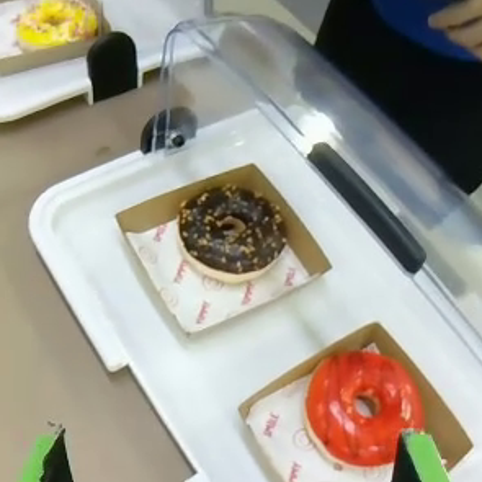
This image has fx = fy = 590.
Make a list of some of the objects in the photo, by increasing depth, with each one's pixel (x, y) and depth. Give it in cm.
1. red frosted donut: [358, 406], 44.5 cm
2. chocolate donut: [229, 232], 50.1 cm
3. brown cardboard box: [160, 209], 51.4 cm

